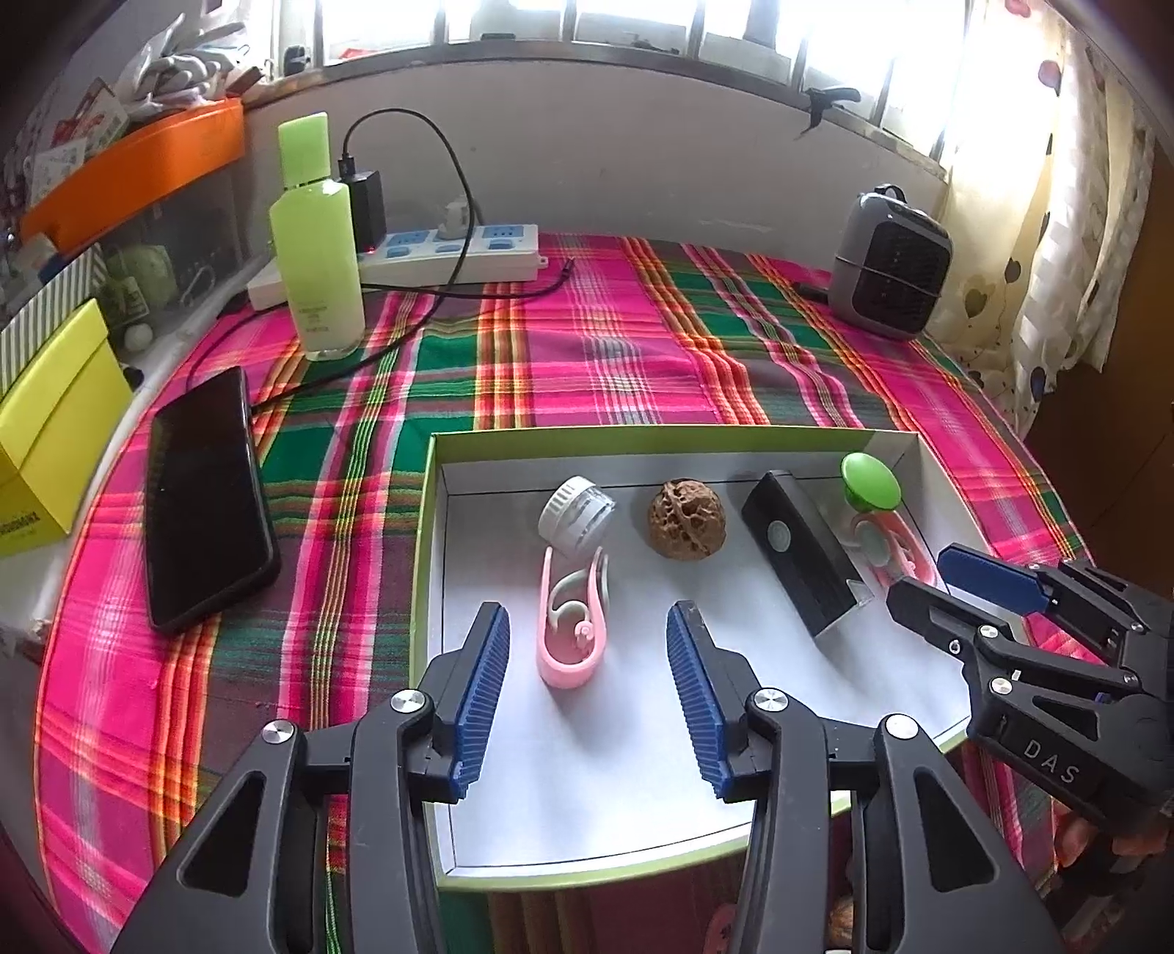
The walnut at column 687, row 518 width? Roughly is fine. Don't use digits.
one inch

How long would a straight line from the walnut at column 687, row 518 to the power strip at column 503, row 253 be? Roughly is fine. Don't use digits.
ten inches

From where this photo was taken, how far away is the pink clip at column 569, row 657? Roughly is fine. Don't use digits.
five inches

